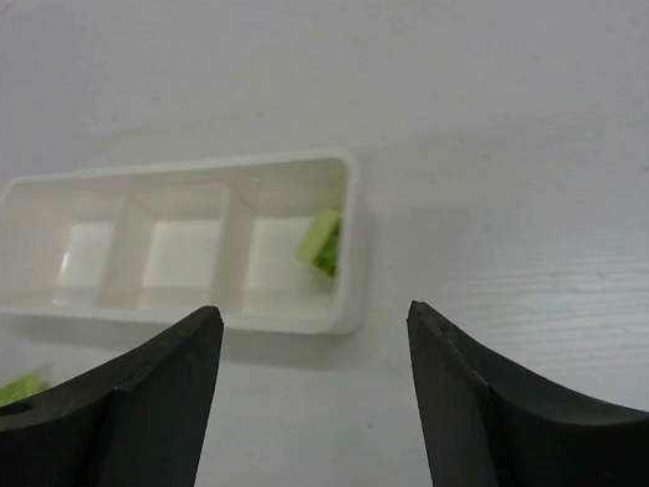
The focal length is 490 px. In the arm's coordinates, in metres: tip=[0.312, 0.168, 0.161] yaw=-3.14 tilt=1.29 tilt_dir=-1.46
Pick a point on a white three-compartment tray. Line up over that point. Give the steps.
White three-compartment tray: pixel (137, 242)
Going straight down, the gripper lands at: (414, 376)
Error right in the picture ≈ -0.185 m
Error up in the picture ≈ 0.100 m
Picture right, in the arm's axes = (cos(yaw), sin(yaw)) = (cos(-3.14), sin(-3.14)) = (-1.000, -0.002)
Picture up, in the arm's axes = (-sin(yaw), cos(yaw)) = (0.002, -1.000)
Move = error right * picture right + error up * picture up = -0.185 * (-1.000, -0.002) + 0.100 * (0.002, -1.000) = (0.185, -0.100) m
Goal = tip + move = (0.312, 0.168) + (0.185, -0.100) = (0.497, 0.068) m
Length of the move = sqrt(0.185^2 + (-0.100)^2) = 0.210 m
Lined up already (within 0.02 m)? 0.210 >= 0.02, so no
